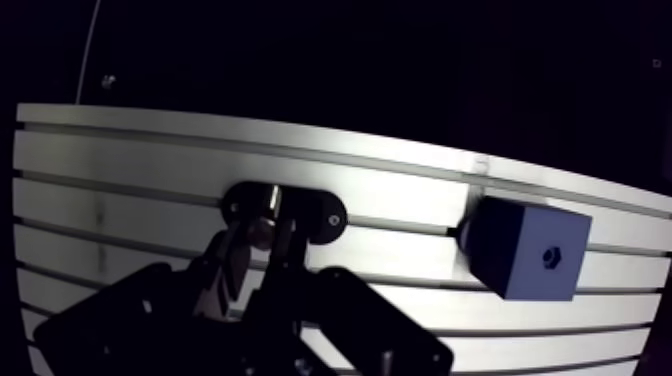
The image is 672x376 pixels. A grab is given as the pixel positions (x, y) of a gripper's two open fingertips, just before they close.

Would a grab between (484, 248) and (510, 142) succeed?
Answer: No

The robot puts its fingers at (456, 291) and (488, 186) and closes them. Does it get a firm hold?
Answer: No

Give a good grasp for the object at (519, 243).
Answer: [[488, 296], [522, 195]]

